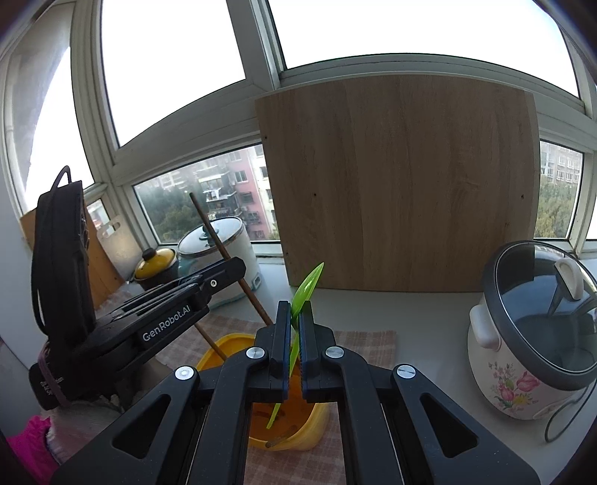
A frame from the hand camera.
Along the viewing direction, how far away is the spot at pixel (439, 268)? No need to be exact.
It's 378 mm away.
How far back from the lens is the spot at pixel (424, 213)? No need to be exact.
Depth: 350 mm.
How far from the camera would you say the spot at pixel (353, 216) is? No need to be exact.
Its depth is about 403 mm.
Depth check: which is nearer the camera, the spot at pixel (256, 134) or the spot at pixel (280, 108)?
The closer one is the spot at pixel (280, 108).
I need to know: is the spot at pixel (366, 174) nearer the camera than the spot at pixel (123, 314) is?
No
